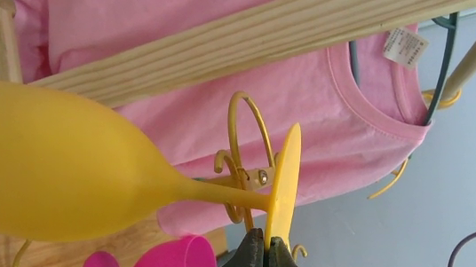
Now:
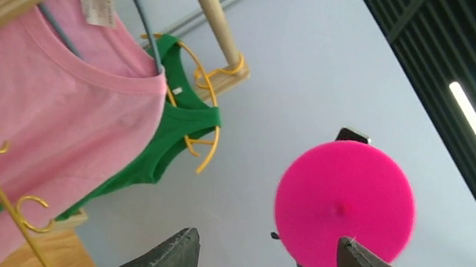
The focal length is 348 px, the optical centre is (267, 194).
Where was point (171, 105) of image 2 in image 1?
hidden
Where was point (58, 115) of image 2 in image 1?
[307, 133]
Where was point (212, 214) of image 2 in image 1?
[350, 225]
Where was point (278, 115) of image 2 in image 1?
[461, 153]
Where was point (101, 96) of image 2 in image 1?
[358, 128]
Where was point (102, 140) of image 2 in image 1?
[334, 167]
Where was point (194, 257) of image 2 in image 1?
on the gripper
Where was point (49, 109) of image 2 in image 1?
[303, 126]
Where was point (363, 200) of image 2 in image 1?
moved
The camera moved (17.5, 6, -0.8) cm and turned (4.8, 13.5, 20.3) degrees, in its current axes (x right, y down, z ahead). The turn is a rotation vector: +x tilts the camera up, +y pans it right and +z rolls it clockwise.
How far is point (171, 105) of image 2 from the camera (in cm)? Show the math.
Match in image 1: hidden, so can't triangulate
Depth ~ 72.3 cm
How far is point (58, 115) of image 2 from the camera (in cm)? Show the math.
Match in image 1: (307, 133)
Lens distortion: small
With the camera's turn undone = (307, 133) rotated by (-4.8, -13.5, -20.3) degrees = (208, 166)
Parallax in x = 208 - 58 = 150 px
Pixels from centre = 208 - 267 = -59 px
Depth = (focal length * move right - pixels from centre * move ahead) / parallax = (348 * 17.5 - (-59) * (-0.8)) / 150 = (6090 - 47.2) / 150 = 6042.8 / 150 = 40.3 cm
